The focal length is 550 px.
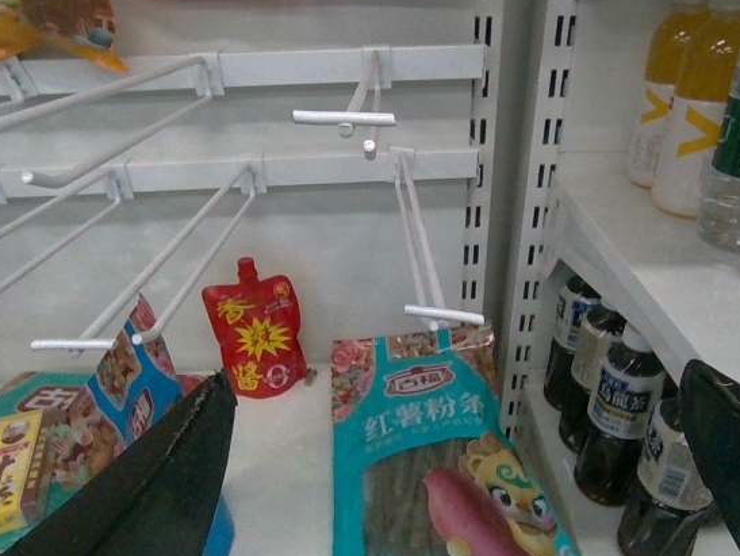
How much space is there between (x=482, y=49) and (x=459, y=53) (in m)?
0.02

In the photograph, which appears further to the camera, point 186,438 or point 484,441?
point 484,441

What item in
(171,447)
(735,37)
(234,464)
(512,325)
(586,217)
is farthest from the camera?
(512,325)

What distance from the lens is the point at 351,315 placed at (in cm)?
66.7

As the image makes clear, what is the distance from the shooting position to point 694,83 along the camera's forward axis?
415mm

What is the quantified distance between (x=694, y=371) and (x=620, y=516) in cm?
53.7

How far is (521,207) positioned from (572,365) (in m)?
0.19

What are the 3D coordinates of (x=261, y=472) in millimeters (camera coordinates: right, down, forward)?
(-108, 196, 551)

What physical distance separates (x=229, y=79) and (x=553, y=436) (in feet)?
1.73

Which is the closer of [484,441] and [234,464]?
[484,441]

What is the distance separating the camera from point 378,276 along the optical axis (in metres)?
0.64

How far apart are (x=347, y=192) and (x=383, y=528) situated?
33.1 centimetres

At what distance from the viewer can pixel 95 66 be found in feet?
1.61

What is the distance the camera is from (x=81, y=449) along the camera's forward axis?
32.2 cm

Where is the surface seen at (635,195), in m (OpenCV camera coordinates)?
(0.259, -0.081, 0.515)

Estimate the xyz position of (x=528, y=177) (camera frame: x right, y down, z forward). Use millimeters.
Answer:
(174, -110, 587)

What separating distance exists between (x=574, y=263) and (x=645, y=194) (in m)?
0.10

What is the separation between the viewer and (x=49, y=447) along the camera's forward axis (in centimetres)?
48.7

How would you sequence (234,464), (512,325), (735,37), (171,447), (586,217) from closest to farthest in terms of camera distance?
(171,447) → (735,37) → (586,217) → (234,464) → (512,325)

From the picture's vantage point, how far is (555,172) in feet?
1.90

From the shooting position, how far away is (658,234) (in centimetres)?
43.9

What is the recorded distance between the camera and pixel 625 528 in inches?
19.36

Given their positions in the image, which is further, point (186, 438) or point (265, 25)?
point (265, 25)
